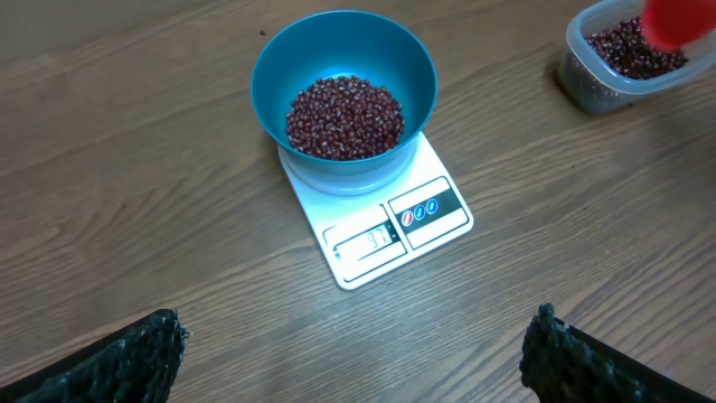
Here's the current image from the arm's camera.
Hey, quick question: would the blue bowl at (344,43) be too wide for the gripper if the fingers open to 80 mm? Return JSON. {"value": true}
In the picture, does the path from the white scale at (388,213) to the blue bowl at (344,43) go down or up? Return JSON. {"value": "up"}
